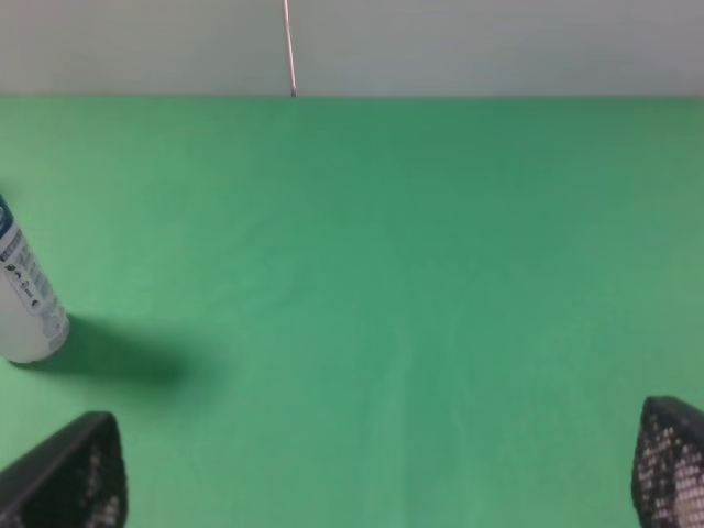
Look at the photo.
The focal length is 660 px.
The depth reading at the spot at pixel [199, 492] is 0.38 metres.
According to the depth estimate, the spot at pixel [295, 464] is 0.39 metres from the camera.
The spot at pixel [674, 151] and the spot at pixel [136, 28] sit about 0.51 metres from each other.
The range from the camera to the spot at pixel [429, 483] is 0.38 metres.
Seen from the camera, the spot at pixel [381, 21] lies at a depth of 0.63 metres.
